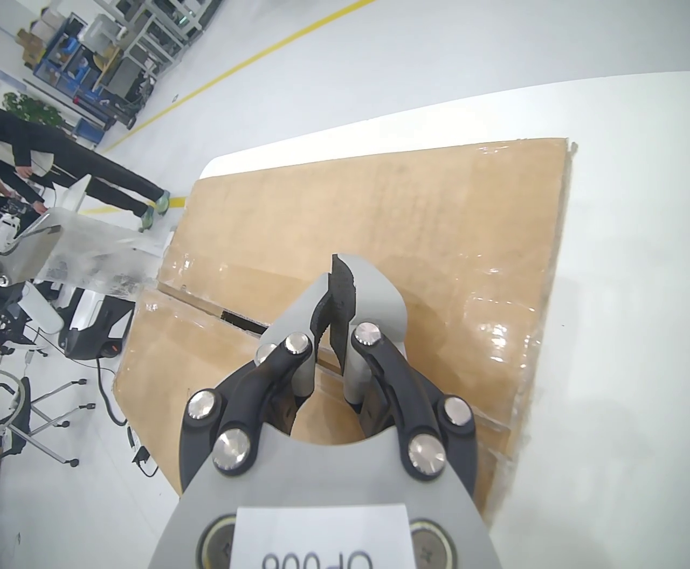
1. Between the surface at <63, 195> and the surface at <599, 463>, which is further from where the shot was taken?
surface at <63, 195>
2. I need the actual distance from the surface at <599, 463> to the surface at <110, 119>, not the on-screen one. I need it in meters. Just the number.
7.29
3. Depth to the surface at <110, 119>, please. I need it in meters. Just the number.
4.78
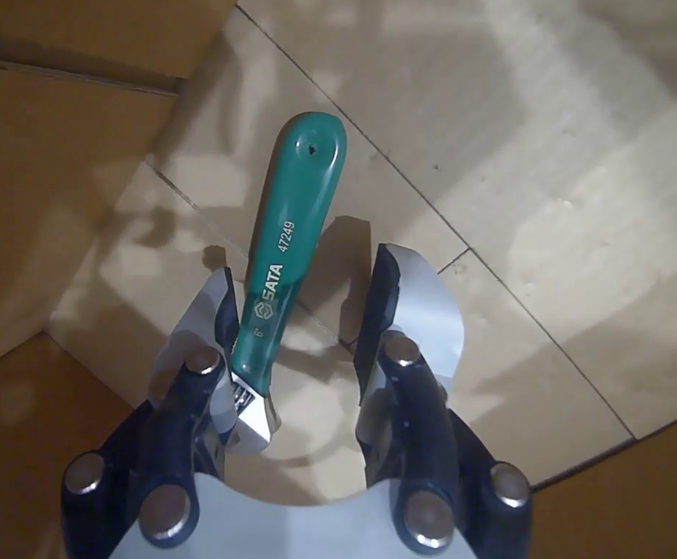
4. Between the surface at <324, 531> and the surface at <393, 98>, which is further from where the shot was taken?
surface at <393, 98>
5. I need the actual distance from the surface at <324, 531> to the surface at <583, 161>, not the on-screen one. I need it in meters. Just the number.
0.31
6. Depth to the surface at <535, 229>, please. I need it in meters. Just the number.
0.29
